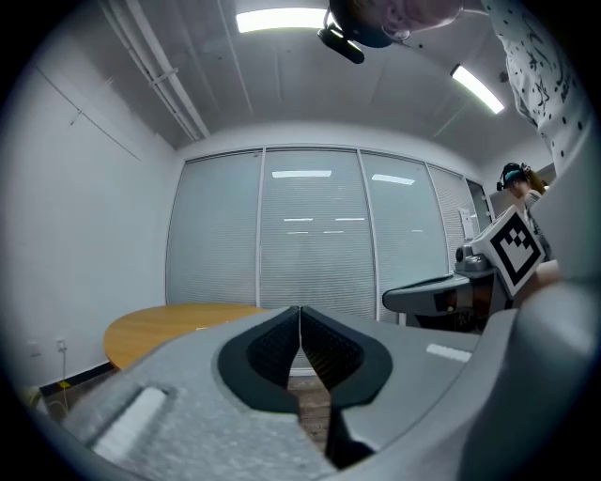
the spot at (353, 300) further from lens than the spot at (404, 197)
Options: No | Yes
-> No
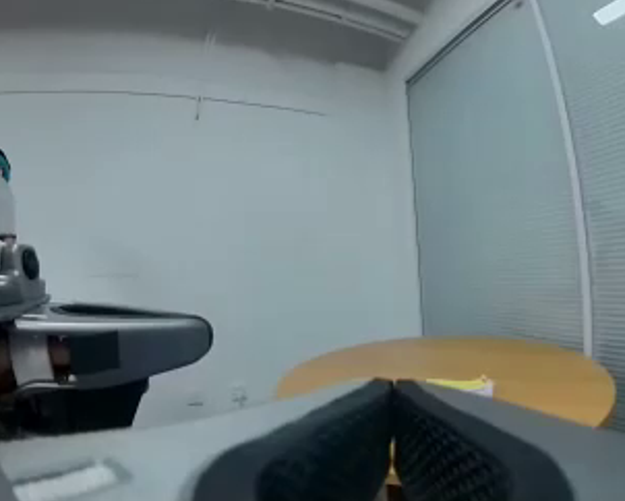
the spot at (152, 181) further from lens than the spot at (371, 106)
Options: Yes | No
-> No
